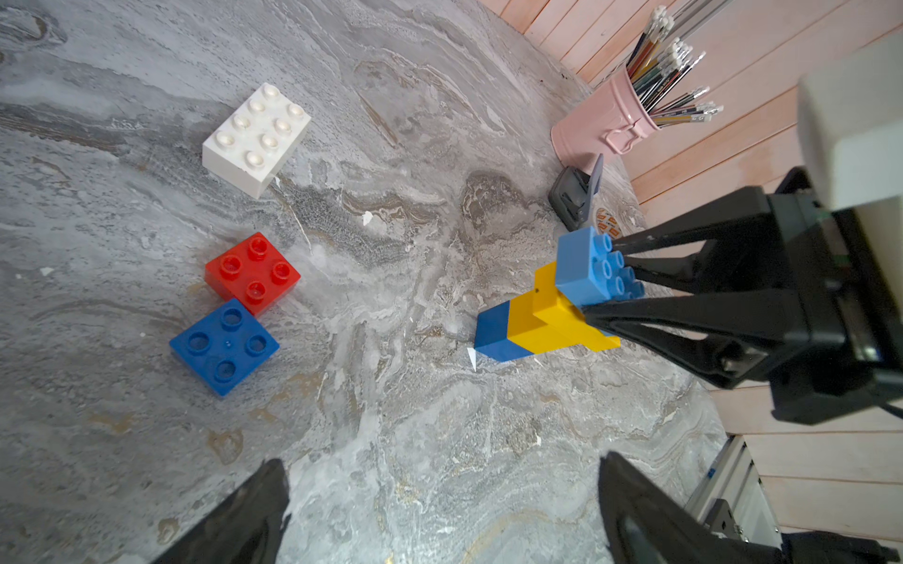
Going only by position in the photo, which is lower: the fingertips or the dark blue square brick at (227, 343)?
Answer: In the photo, the fingertips appear lower than the dark blue square brick at (227, 343).
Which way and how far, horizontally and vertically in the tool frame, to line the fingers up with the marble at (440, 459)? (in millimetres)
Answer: Shift 2 millimetres left and 104 millimetres down.
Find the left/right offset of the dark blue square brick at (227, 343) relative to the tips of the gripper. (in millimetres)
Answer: Estimate: 100 millimetres left.
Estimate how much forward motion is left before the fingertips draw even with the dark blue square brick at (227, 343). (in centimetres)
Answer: About 5.8 centimetres along the axis.
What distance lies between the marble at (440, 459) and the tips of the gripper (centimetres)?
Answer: I'd put it at 13.1 centimetres.
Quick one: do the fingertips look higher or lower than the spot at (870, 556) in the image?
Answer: In the image, the fingertips appear higher than the spot at (870, 556).
